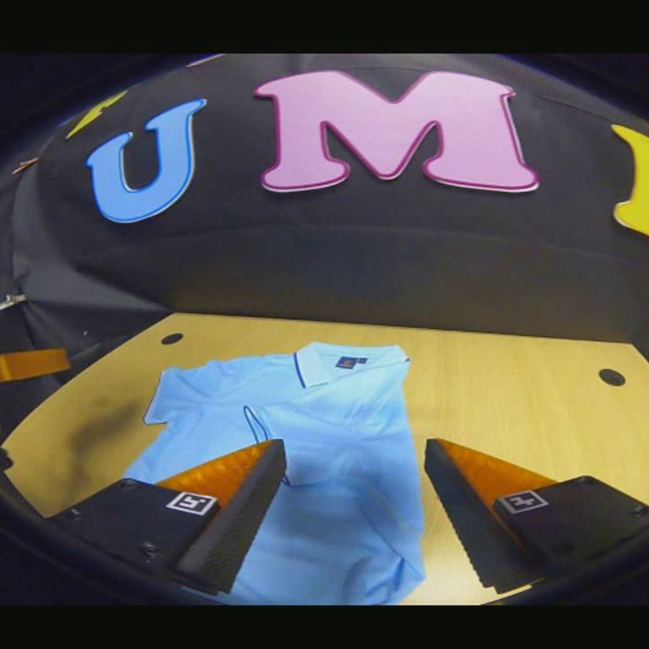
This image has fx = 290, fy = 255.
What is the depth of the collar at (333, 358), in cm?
49.9
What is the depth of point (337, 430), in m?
0.344
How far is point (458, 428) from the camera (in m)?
0.340
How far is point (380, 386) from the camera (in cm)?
42.0
